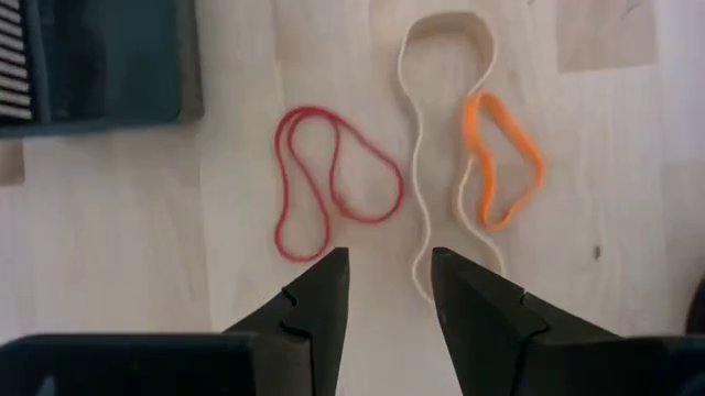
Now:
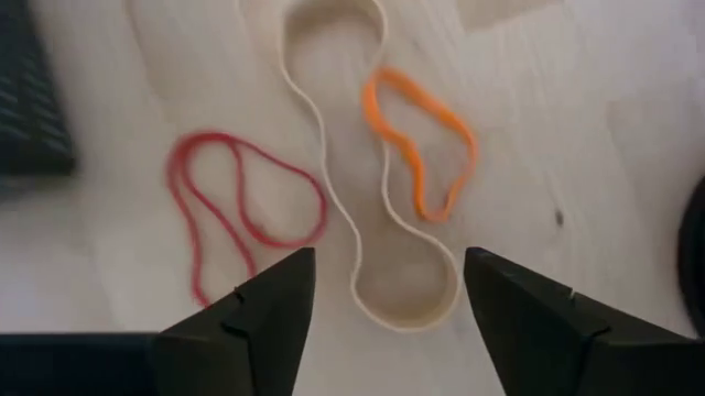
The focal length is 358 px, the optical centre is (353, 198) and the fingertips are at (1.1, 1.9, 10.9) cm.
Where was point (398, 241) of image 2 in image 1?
[458, 238]
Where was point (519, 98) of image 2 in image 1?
[590, 140]
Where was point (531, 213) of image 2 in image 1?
[574, 242]
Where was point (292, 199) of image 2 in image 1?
[375, 182]
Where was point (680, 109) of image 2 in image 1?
out of view
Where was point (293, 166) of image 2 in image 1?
[383, 154]
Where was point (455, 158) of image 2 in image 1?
[522, 181]
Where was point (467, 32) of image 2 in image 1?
[560, 72]
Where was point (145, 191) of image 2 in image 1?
[253, 147]
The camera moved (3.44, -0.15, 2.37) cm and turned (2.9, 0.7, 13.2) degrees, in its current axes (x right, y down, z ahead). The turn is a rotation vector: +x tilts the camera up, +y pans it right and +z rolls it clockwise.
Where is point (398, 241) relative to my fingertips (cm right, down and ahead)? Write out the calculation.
Match in image 1: (458, 238)
Lens distortion: small
Corrected for the turn = (458, 238) rotated by (-2.9, -0.7, -13.2) degrees = (462, 231)
Shift in x = 462 - 398 = 64 px
Pixels from centre = 462 - 353 = 109 px
Depth = (focal length * move right - pixels from centre * move ahead) / shift = (358 * 3.44 - 109 * 2.37) / 64 = (1231.52 - 258.33) / 64 = 973.19 / 64 = 15.2 cm
Right of the camera = (x - centre x) * depth / focal length = (398 - 353) * 15.2 / 358 = 1.9 cm
Down from the camera = (y - centre y) * depth / focal length = (241 - 198) * 15.2 / 358 = 1.8 cm
From the fingertips = (right, down, depth) - fingertips = (1.9, 1.8, 15.2) - (1.1, 1.9, 10.9) = (0.8, -0.1, 4.3) cm
Between the fingers? no
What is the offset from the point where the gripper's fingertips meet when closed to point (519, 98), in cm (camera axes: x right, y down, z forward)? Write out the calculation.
Match in image 1: (590, 140)
Lens distortion: small
Corrected for the turn = (590, 140) rotated by (-2.9, -0.7, -13.2) degrees = (564, 108)
Shift in x = 564 - 519 = 45 px
Pixels from centre = 564 - 353 = 211 px
Depth = (focal length * move right - pixels from centre * move ahead) / shift = (358 * 3.44 - 211 * 2.37) / 45 = (1231.52 - 500.07) / 45 = 731.45 / 45 = 16.3 cm
Right of the camera = (x - centre x) * depth / focal length = (519 - 353) * 16.3 / 358 = 7.6 cm
Down from the camera = (y - centre y) * depth / focal length = (98 - 198) * 16.3 / 358 = -4.6 cm
From the fingertips = (right, down, depth) - fingertips = (7.6, -4.6, 16.3) - (1.1, 1.9, 10.9) = (6.5, -6.5, 5.4) cm
Between the fingers? no
